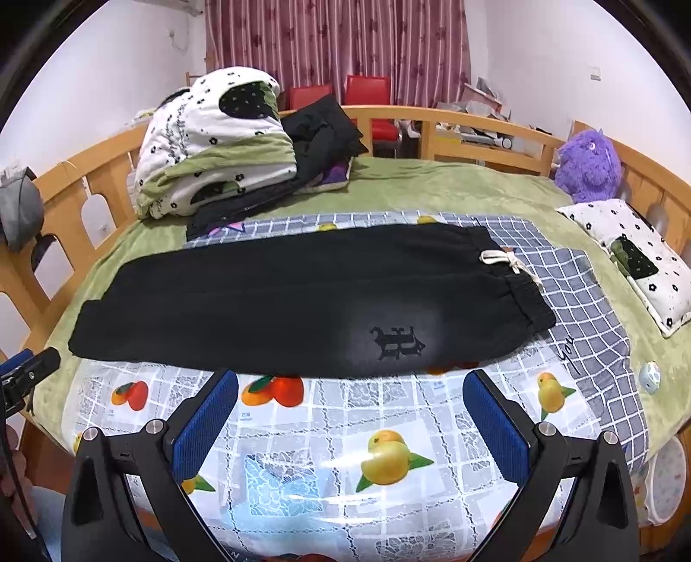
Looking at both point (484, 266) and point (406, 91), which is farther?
point (406, 91)

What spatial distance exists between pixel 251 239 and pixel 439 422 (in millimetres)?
551

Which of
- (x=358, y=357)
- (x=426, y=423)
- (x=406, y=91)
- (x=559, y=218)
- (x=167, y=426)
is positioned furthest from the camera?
(x=406, y=91)

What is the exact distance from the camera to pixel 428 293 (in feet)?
1.32

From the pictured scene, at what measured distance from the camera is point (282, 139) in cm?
66.9

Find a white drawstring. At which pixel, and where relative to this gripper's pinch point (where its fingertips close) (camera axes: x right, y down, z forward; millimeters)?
[502, 257], offset (285, -106, 310)

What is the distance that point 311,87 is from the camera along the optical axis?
1.74 m

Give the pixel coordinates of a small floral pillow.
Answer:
[634, 259]

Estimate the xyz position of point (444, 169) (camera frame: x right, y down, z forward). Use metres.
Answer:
(0.375, -0.500, 0.935)

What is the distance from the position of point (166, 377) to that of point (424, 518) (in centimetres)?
39.2

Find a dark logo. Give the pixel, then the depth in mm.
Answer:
[397, 343], 353 mm

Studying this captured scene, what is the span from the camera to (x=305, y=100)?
178.2cm

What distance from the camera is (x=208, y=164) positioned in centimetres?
60.2

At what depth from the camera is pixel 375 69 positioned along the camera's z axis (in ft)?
5.49

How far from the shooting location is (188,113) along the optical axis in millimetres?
537

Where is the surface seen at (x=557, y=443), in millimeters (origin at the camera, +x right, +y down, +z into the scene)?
(64, 46, 54)

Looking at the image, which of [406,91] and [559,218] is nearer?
[559,218]

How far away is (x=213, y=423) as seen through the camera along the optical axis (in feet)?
0.27

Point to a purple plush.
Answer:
(589, 166)

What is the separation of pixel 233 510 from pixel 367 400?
8.35 inches

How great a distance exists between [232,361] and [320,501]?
22.1 cm
